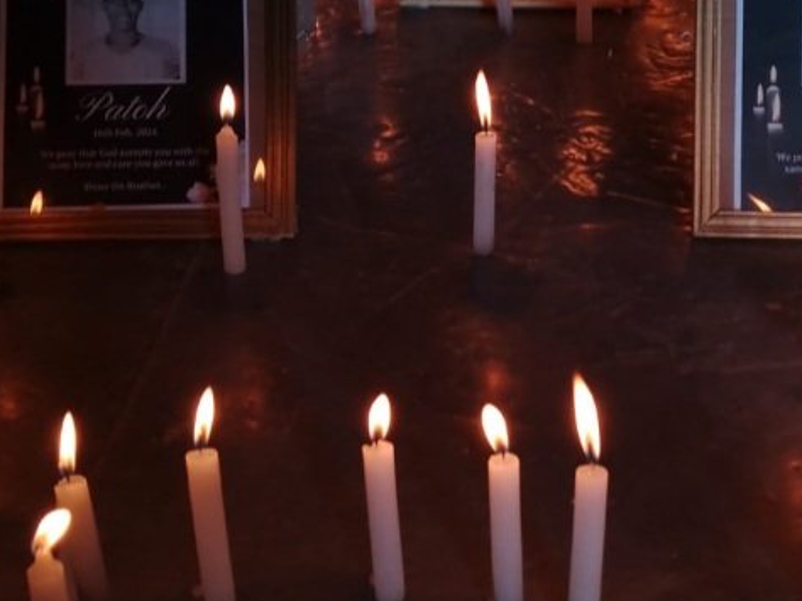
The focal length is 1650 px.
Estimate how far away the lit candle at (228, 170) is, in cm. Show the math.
Edges: (225, 85), (234, 277)
Physical span: about 30.8 cm
Apparent span = sqrt((234 - 225)^2 + (277 - 85)^2) = 192 px
Depth = focal length * physical span / apparent span = 1650 * 30.8 / 192 = 264.7 cm
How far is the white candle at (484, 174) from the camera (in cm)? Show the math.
Edges: (484, 71), (484, 257)
Physical span: about 30.3 cm
Apparent span = 257 - 71 = 186 px
Depth = focal length * physical span / apparent span = 1650 * 30.3 / 186 = 268.8 cm
